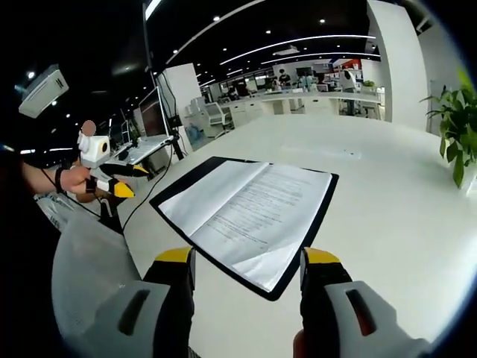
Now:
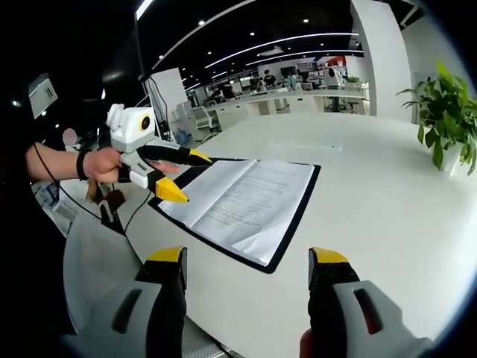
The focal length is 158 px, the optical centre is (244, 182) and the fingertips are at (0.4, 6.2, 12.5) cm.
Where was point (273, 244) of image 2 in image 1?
[280, 267]
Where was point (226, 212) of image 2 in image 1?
[230, 223]
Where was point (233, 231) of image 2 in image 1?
[236, 248]
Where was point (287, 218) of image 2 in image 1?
[298, 237]
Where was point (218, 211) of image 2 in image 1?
[220, 221]
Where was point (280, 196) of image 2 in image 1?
[292, 209]
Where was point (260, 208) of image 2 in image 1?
[269, 222]
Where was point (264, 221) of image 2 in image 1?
[272, 238]
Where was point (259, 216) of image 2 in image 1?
[267, 232]
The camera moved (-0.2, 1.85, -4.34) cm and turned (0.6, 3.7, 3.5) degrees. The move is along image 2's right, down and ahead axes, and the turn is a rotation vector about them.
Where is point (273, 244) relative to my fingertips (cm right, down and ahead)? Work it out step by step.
Match in image 1: (280, 267)
Lens distortion: too large to triangulate
Depth by eye ≈ 24.0 cm
Right of the camera ≈ 4.7 cm
Down from the camera ≈ 10.1 cm
Offset = (right, down, depth) − fingertips = (4.7, 10.1, 24.0) − (0.4, 6.2, 12.5) = (4.3, 3.9, 11.5) cm
Between the fingers? no
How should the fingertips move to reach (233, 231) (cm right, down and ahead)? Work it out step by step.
Match in image 1: (236, 248)
Lens distortion: too large to triangulate
Depth by eye ≈ 28.2 cm
Right of the camera ≈ -2.1 cm
Down from the camera ≈ 9.1 cm
Offset = (right, down, depth) − fingertips = (-2.1, 9.1, 28.2) − (0.4, 6.2, 12.5) = (-2.5, 2.9, 15.7) cm
Between the fingers? no
